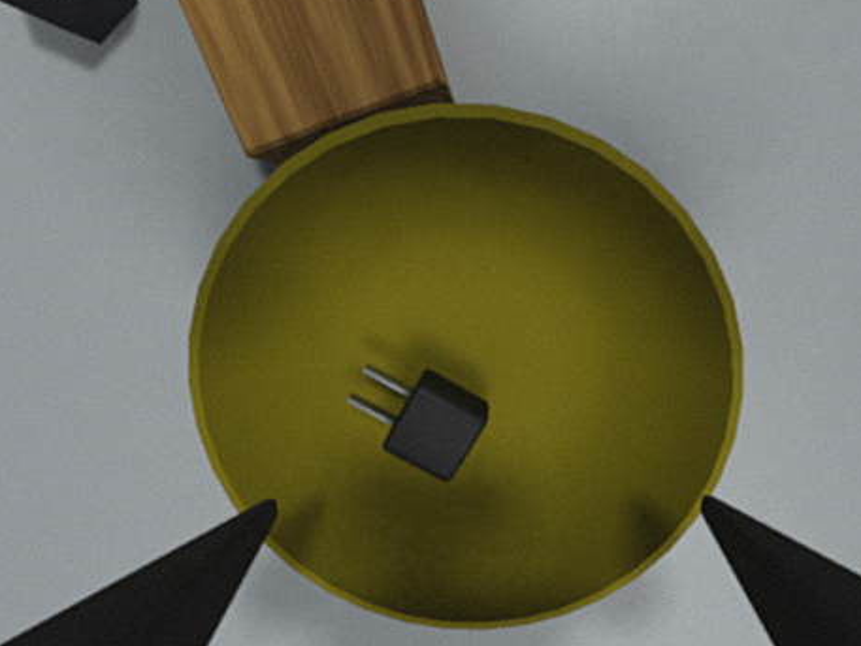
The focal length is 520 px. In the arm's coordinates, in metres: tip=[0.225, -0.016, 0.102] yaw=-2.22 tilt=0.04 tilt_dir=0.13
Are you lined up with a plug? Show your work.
Plug: pixel (430, 422)
Spot straight below the gripper: (494, 398)
Offset right in the image ≈ -0.021 m
Offset up in the image ≈ -0.001 m
Image right, in the arm's axes = (cos(yaw), sin(yaw)) = (cos(-2.22), sin(-2.22)) = (-0.605, -0.797)
Image up, in the arm's axes = (-sin(yaw), cos(yaw)) = (0.797, -0.605)
Move = offset right * image right + offset up * image up = -0.021 * (-0.605, -0.797) + (-0.001) * (0.797, -0.605) = (0.012, 0.017) m
Target = tip + move = (0.225, -0.016) + (0.012, 0.017) = (0.237, 0.001) m
Distance to move = sqrt(0.012^2 + 0.017^2) = 0.021 m
Lined up (within 0.02 m)? 0.021 >= 0.02, so no
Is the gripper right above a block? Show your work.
Block: pixel (306, 34)
Spot straight below the gripper: (494, 398)
Offset right in the image ≈ -0.048 m
Offset up in the image ≈ 0.110 m
Image right, in the arm's axes = (cos(yaw), sin(yaw)) = (cos(-2.22), sin(-2.22)) = (-0.605, -0.797)
Image up, in the arm's axes = (-sin(yaw), cos(yaw)) = (0.797, -0.605)
Move = offset right * image right + offset up * image up = -0.048 * (-0.605, -0.797) + 0.110 * (0.797, -0.605) = (0.117, -0.028) m
Target = tip + move = (0.225, -0.016) + (0.117, -0.028) = (0.342, -0.044) m
Distance to move = sqrt(0.117^2 + (-0.028)^2) = 0.120 m
Lined up (within 0.02 m)? 0.120 >= 0.02, so no
